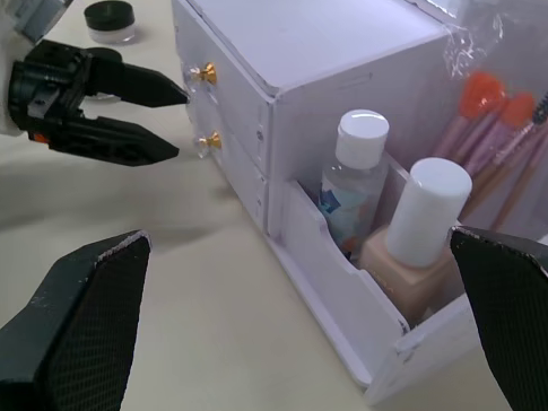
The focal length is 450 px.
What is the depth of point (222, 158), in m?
0.32
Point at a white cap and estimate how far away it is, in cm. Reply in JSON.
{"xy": [437, 190], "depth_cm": 17.3}
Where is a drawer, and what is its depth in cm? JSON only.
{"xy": [240, 99], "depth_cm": 24.7}
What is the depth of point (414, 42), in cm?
23.5
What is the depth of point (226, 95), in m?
0.27
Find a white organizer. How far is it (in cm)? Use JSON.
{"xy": [310, 42], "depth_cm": 24.6}
